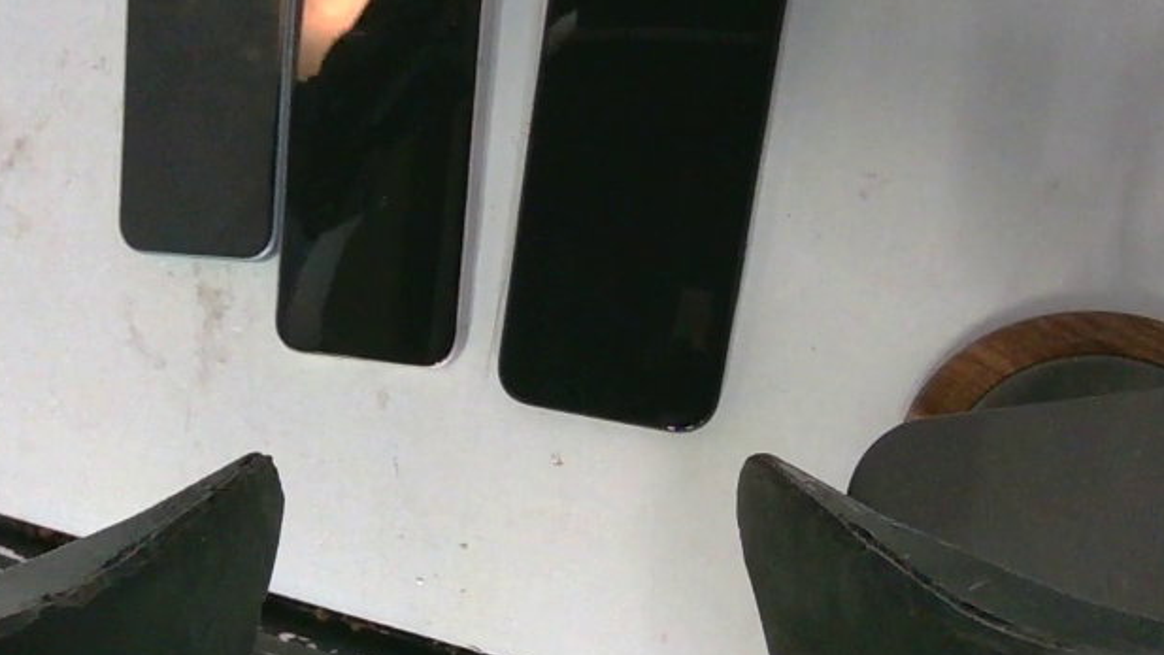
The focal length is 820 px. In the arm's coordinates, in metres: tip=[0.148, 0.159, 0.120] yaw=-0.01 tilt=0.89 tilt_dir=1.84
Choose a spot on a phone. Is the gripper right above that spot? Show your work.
Phone: pixel (666, 0)
Where the gripper would land: (627, 418)
Offset right in the picture: about 0.013 m
Offset up in the picture: about 0.128 m
Picture right, in the arm's axes = (cos(yaw), sin(yaw)) = (cos(-0.01), sin(-0.01)) = (1.000, -0.010)
Picture up, in the arm's axes = (-sin(yaw), cos(yaw)) = (0.010, 1.000)
Move = offset right * picture right + offset up * picture up = 0.013 * (1.000, -0.010) + 0.128 * (0.010, 1.000) = (0.014, 0.128) m
New position = tip + move = (0.148, 0.159) + (0.014, 0.128) = (0.162, 0.287) m
Distance to move = sqrt(0.014^2 + 0.128^2) = 0.129 m
Lined up (within 0.02 m)? 0.129 >= 0.02, so no
